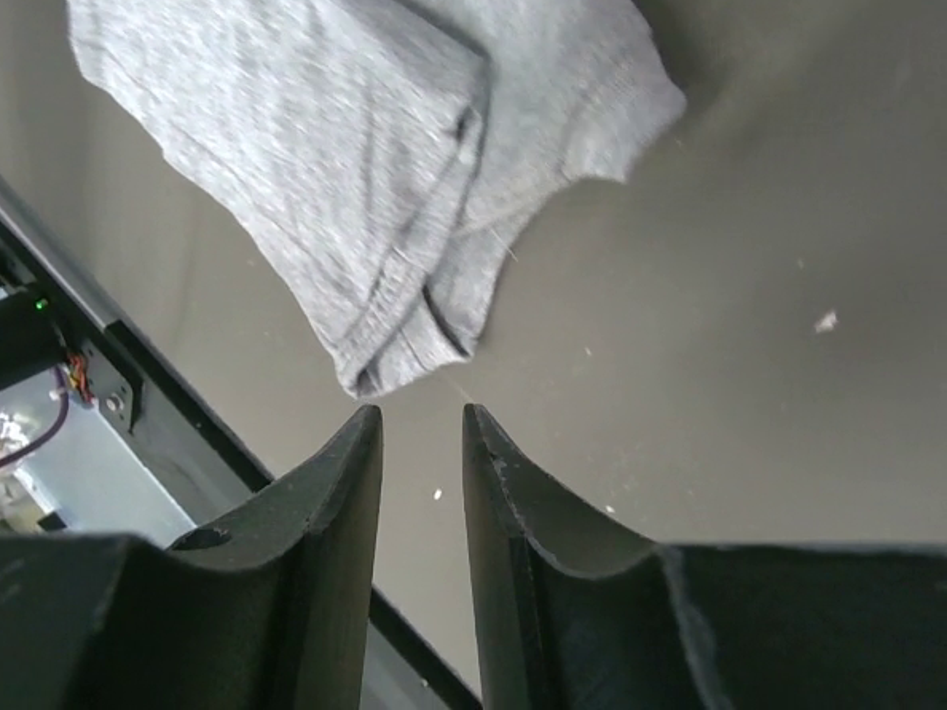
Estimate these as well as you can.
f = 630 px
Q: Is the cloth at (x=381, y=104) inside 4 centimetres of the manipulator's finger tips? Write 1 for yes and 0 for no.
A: 0
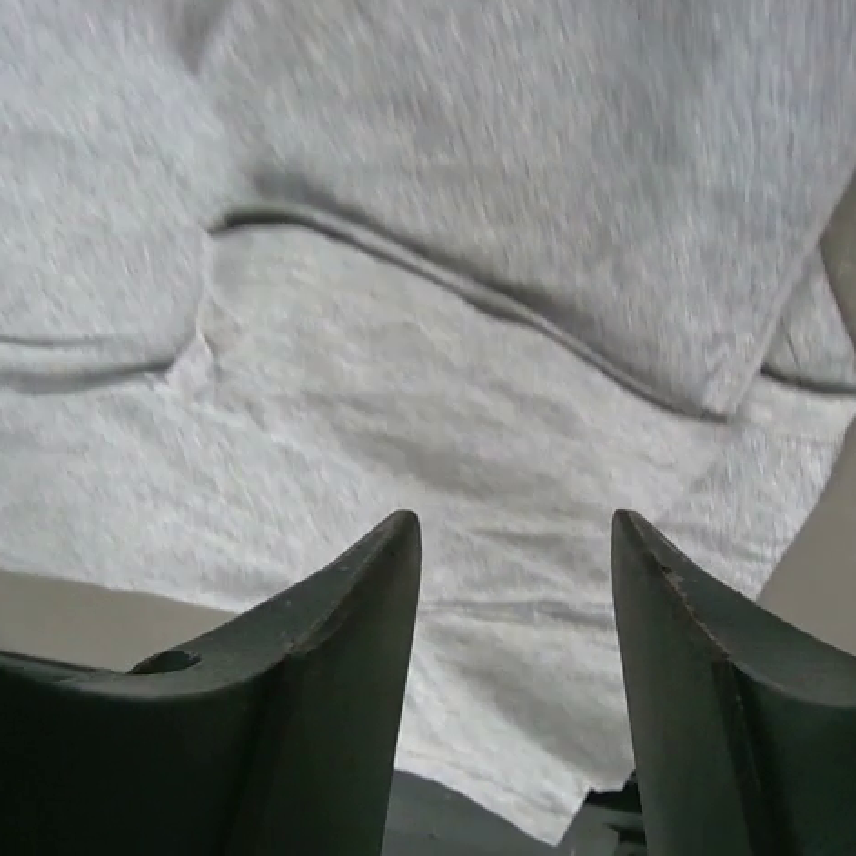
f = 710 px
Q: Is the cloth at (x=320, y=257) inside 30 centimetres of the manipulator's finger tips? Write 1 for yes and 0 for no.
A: 1
